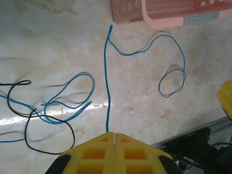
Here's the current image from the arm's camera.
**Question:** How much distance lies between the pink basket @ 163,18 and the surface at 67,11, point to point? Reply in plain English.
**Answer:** Looks like 124 mm.

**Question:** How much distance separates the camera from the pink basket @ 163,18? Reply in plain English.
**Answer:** Somewhere near 166 mm.

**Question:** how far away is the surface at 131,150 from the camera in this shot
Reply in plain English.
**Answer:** Approximately 72 mm.

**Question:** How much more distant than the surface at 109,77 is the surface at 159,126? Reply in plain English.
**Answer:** Roughly 99 mm farther from the camera.

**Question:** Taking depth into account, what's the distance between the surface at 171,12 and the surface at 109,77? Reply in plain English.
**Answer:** 176 mm

